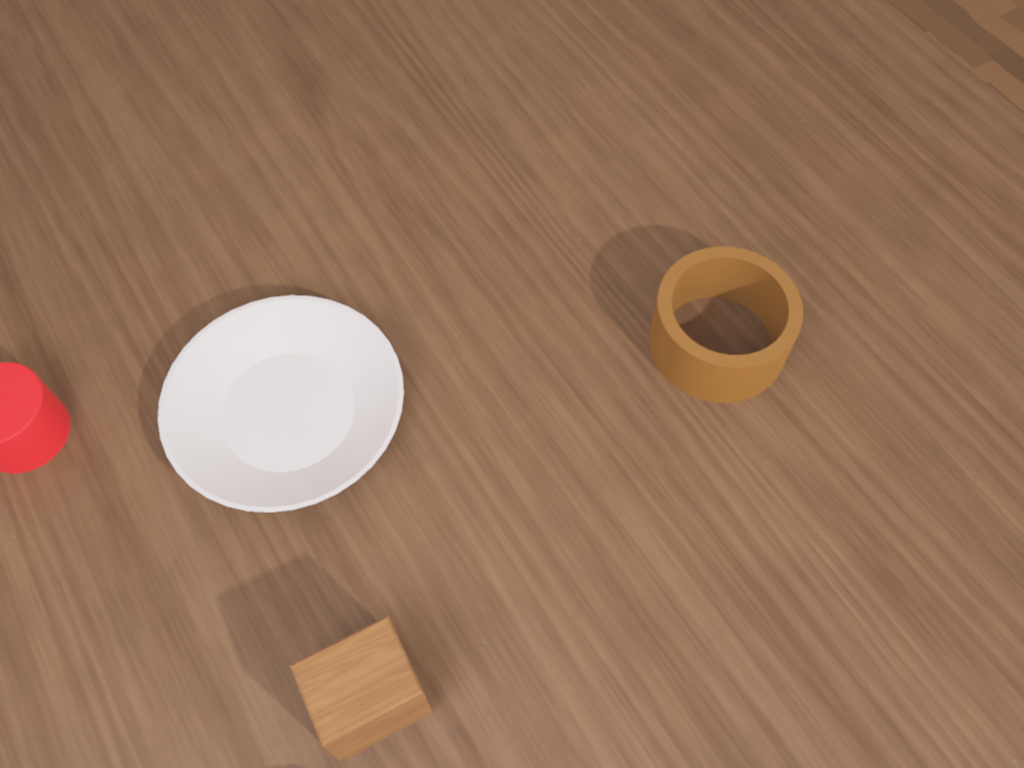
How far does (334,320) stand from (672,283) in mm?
230

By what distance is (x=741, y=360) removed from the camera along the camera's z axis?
60.4cm

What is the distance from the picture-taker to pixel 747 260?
0.64 metres

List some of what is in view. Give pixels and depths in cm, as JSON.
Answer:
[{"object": "block", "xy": [360, 690], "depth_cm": 49.5}, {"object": "plate", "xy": [280, 403], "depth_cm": 64.2}]

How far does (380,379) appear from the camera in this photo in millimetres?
637

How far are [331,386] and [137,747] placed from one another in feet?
0.81

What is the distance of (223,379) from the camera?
2.126 ft

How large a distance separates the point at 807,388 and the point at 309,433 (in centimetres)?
33.5

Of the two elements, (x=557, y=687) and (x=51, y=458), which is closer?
(x=557, y=687)

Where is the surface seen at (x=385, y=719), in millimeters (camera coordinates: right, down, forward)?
(-67, 177, 504)

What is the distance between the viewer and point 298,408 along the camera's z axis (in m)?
0.64

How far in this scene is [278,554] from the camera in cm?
59.6

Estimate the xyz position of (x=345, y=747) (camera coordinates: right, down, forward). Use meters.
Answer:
(-0.089, 0.194, 0.512)

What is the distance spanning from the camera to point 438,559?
1.948 feet

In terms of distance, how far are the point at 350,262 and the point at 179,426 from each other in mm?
172

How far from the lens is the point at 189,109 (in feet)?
2.55

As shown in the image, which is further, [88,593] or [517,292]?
[517,292]

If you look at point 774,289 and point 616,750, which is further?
point 774,289
